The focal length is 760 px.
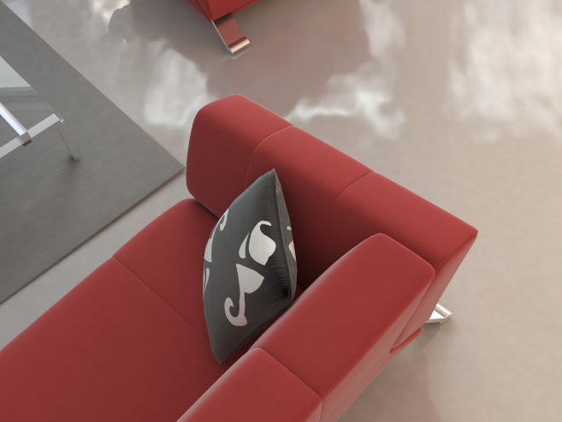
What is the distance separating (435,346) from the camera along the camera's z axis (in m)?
2.47

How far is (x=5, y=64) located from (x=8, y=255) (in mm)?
789

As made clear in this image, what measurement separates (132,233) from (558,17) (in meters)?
2.06

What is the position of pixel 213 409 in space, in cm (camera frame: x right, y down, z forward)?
(-15, 43, 168)

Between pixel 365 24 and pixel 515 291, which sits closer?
pixel 515 291

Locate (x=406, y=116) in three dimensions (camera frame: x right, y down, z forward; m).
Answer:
(0.51, -0.38, 3.05)

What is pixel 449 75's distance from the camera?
124 inches

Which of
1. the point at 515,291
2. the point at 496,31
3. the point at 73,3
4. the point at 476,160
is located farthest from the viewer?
the point at 73,3

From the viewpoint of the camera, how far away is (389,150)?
2966 millimetres

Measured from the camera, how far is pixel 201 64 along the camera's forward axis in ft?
11.1

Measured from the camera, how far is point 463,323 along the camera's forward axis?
2506mm

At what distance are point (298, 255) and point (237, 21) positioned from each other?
67.6 inches

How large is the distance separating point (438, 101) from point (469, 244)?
1.33 metres

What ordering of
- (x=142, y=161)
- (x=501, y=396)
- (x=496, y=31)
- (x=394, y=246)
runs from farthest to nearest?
1. (x=496, y=31)
2. (x=142, y=161)
3. (x=501, y=396)
4. (x=394, y=246)

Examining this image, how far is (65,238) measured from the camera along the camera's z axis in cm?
290

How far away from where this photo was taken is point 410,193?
6.52 feet

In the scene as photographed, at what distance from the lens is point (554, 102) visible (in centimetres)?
300

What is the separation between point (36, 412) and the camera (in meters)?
2.10

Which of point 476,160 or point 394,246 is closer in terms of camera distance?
point 394,246

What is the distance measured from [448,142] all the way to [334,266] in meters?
1.26

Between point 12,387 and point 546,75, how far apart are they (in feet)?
7.60

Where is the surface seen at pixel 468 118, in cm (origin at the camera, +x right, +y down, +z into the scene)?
(75, -37, 301)

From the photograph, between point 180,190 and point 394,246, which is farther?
point 180,190
